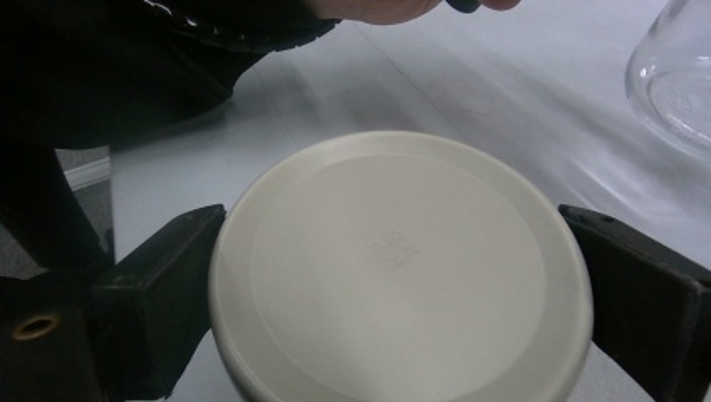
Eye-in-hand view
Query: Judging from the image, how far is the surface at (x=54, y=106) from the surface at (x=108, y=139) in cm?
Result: 3.2
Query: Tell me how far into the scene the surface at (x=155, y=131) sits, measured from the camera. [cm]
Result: 23.3
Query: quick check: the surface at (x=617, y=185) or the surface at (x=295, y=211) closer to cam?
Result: surface at (x=295, y=211)
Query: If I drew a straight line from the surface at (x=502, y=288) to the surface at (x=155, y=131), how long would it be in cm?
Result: 23.4
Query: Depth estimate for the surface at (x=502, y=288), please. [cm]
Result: 7.1
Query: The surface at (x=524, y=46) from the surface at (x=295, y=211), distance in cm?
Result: 27.1
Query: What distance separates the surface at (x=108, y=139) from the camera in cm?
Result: 22.3
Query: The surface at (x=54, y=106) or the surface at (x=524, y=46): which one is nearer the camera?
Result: surface at (x=54, y=106)
